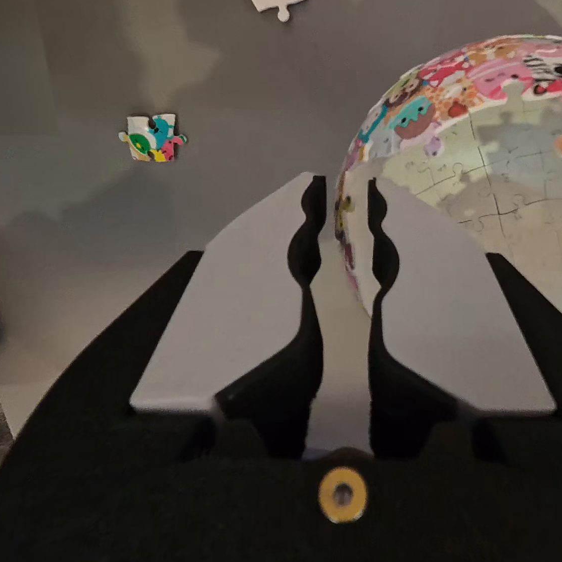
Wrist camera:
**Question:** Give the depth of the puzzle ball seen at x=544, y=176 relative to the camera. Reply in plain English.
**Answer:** The depth is 3.6 inches.

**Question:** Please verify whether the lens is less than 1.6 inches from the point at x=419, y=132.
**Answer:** No

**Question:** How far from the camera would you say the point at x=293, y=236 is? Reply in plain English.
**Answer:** Its depth is about 3.9 inches.

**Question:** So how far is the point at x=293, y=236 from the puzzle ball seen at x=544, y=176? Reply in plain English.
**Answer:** Roughly 2.6 inches.

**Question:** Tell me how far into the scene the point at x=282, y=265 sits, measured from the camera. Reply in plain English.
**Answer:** The camera is 3.6 inches from the point at x=282, y=265.

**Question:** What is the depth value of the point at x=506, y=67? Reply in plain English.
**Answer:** Around 3.7 inches.

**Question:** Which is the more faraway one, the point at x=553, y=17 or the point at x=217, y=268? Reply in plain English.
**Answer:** It would be the point at x=553, y=17.

